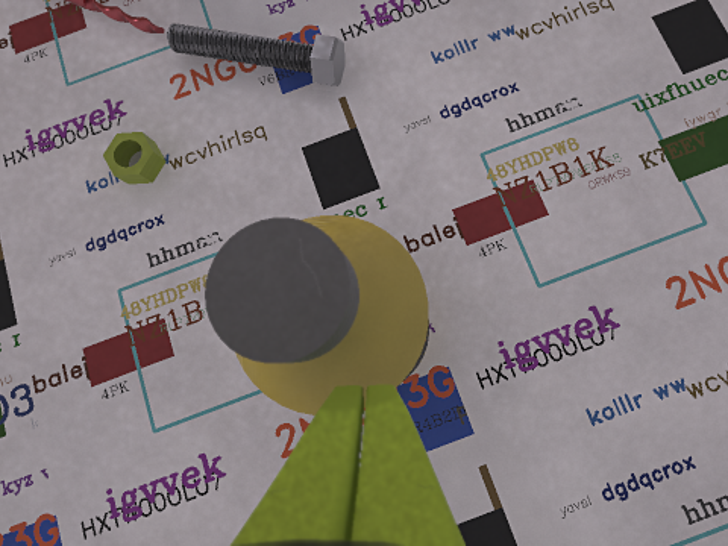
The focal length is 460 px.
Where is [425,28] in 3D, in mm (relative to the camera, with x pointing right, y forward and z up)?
(38, 278, 148)

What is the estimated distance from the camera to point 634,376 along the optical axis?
226 mm

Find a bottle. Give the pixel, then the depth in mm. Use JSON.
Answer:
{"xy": [314, 301], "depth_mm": 94}

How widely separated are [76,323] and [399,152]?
20.6 centimetres

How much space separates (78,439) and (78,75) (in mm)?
218

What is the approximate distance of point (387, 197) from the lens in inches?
10.31

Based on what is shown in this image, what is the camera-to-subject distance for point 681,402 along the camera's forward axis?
0.725 feet

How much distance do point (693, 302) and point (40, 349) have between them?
356 mm

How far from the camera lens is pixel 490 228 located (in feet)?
0.822

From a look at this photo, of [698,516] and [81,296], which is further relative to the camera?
[81,296]

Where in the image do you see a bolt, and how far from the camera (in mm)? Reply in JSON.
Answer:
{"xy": [263, 50], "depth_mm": 270}

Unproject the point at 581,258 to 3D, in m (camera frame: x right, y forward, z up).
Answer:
(0.118, 0.240, 0.008)

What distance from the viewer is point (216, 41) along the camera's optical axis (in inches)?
10.73

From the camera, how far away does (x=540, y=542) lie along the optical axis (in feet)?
0.720

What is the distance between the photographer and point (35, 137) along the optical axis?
30.0 centimetres

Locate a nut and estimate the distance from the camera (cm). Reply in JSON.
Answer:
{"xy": [128, 150], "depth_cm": 28.4}

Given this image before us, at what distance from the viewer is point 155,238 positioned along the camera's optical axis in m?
0.277

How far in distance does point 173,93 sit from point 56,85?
76 mm
